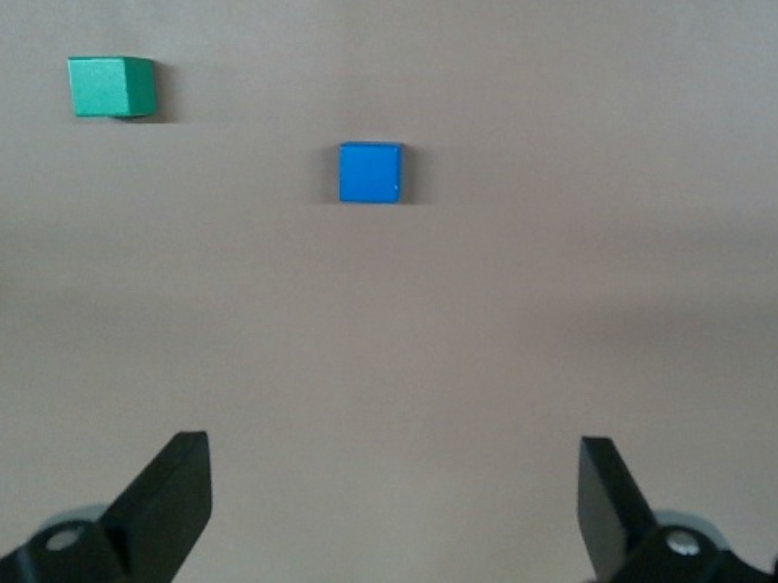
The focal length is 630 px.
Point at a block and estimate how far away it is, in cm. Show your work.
Location: (108, 85)
Opposite edges: (112, 57), (112, 116)
Size in the image = 116 - 57 = 59 px
True size ~ 4.8 cm
Distance = focal length * true size / size in the image = 630 * 4.8 / 59 = 51.3 cm
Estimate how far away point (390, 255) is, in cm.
59.8
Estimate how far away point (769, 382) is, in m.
0.62
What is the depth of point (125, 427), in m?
0.64
